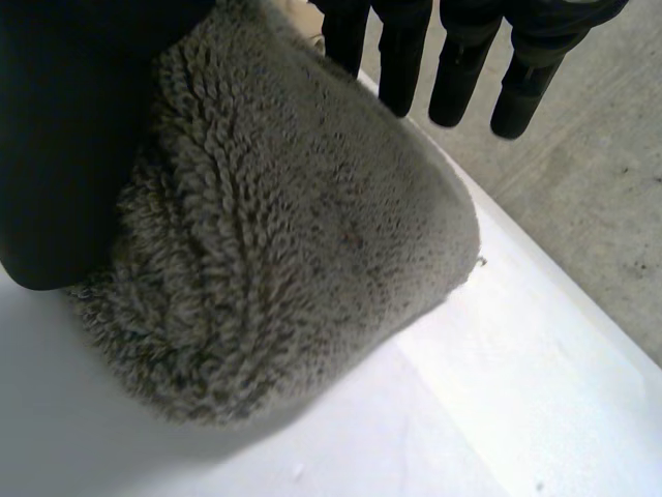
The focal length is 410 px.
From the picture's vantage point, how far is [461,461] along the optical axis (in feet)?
0.466

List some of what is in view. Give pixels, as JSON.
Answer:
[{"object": "grey terry-cloth towel", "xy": [299, 250]}]

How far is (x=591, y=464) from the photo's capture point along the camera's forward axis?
200 millimetres

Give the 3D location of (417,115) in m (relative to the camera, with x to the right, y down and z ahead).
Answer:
(0.162, -0.233, 0.733)

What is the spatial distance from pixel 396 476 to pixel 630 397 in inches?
12.22

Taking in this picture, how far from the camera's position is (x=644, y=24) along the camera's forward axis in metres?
0.540

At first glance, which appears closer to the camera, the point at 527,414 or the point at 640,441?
the point at 527,414

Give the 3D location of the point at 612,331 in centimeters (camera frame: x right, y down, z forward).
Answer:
(35.7, 10.8, 50.5)

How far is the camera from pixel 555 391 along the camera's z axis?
0.781 ft

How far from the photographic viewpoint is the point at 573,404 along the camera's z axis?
241mm

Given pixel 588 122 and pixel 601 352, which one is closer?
pixel 601 352

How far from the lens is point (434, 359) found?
17.9cm

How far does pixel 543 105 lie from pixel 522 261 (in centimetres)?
31.2

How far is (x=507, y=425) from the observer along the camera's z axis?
17.8 cm

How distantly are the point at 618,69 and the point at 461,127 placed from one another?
0.222 m

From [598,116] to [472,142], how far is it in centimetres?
17.8

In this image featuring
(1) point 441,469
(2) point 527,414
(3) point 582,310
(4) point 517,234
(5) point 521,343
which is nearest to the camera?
(1) point 441,469

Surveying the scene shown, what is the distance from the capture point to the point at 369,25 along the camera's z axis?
77.6 centimetres
